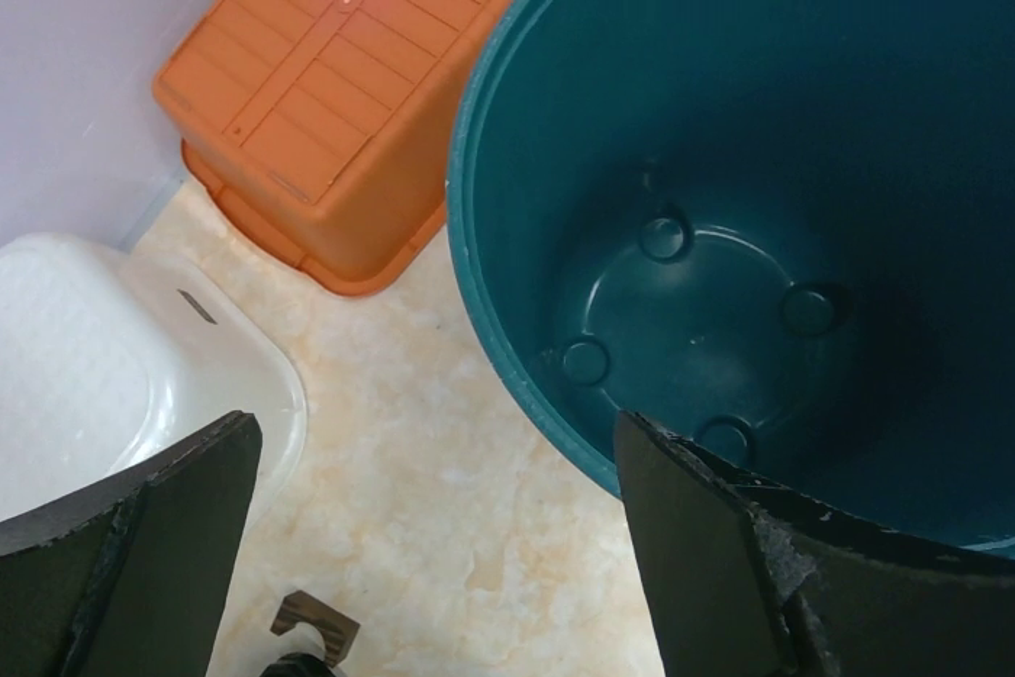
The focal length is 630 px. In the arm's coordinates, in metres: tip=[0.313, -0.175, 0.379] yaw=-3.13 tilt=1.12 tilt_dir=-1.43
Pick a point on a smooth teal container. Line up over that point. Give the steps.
Smooth teal container: at (746, 167)
Spot straight below the gripper: (553, 477)
Offset right in the image ≈ 0.136 m
Offset up in the image ≈ 0.188 m
Image right, in the arm's axes = (cos(yaw), sin(yaw)) = (cos(-3.13), sin(-3.13)) = (-1.000, -0.012)
Image up, in the arm's axes = (-sin(yaw), cos(yaw)) = (0.012, -1.000)
Move = offset right * image right + offset up * image up = 0.136 * (-1.000, -0.012) + 0.188 * (0.012, -1.000) = (-0.134, -0.190) m
Goal = tip + move = (0.313, -0.175) + (-0.134, -0.190) = (0.179, -0.365) m
Distance to move = sqrt((-0.134)^2 + (-0.190)^2) = 0.232 m
Lined up before the move (within 0.02 m)? 0.232 >= 0.02, so no
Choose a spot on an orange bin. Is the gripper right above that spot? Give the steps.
Orange bin: at (309, 86)
Spot straight below the gripper: (553, 477)
Offset right in the image ≈ -0.168 m
Offset up in the image ≈ 0.296 m
Image right, in the arm's axes = (cos(yaw), sin(yaw)) = (cos(-3.13), sin(-3.13)) = (-1.000, -0.012)
Image up, in the arm's axes = (-sin(yaw), cos(yaw)) = (0.012, -1.000)
Move = offset right * image right + offset up * image up = -0.168 * (-1.000, -0.012) + 0.296 * (0.012, -1.000) = (0.172, -0.294) m
Goal = tip + move = (0.313, -0.175) + (0.172, -0.294) = (0.485, -0.469) m
Distance to move = sqrt(0.172^2 + (-0.294)^2) = 0.341 m
Lined up (within 0.02 m)? 0.341 >= 0.02, so no
